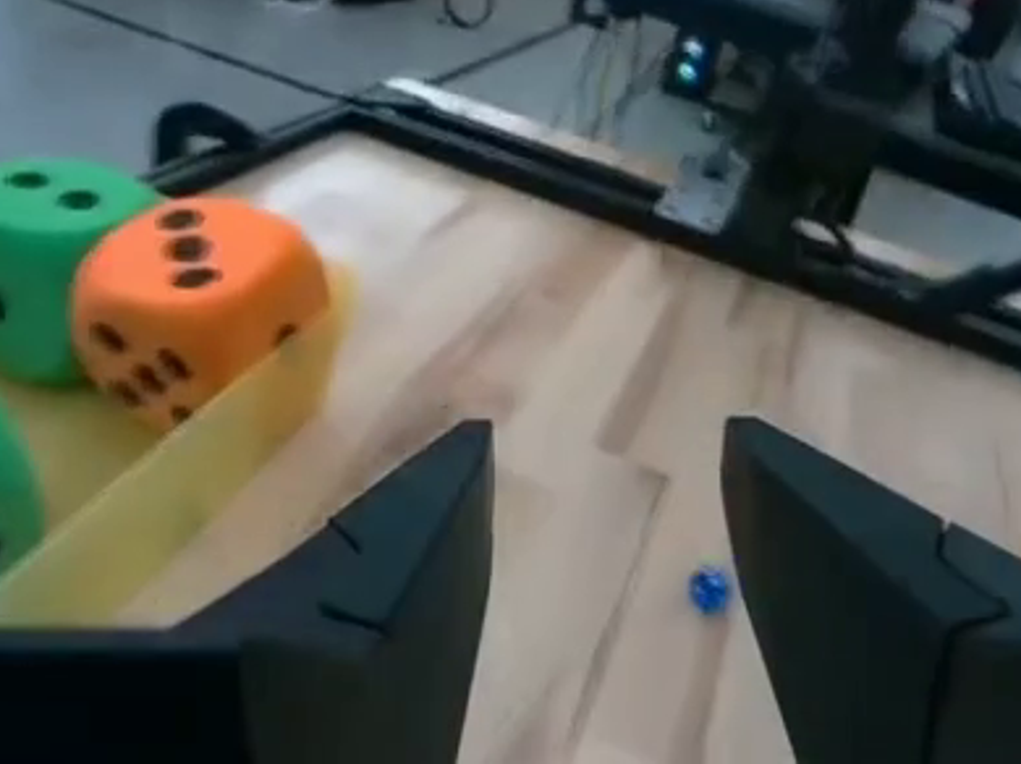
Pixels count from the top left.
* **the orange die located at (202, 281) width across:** 10.4 cm
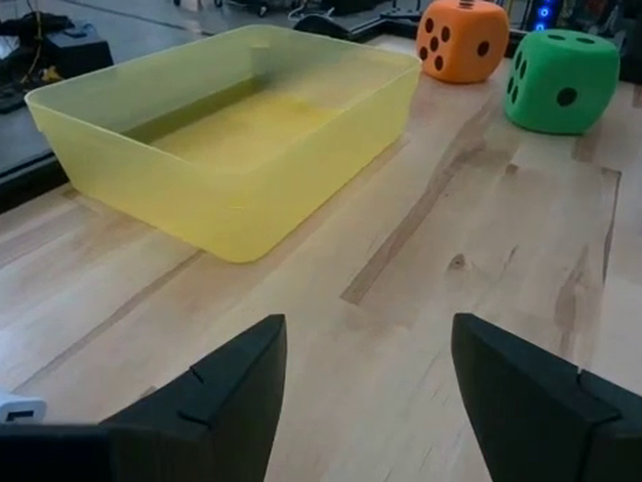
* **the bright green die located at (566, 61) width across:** 9.3 cm
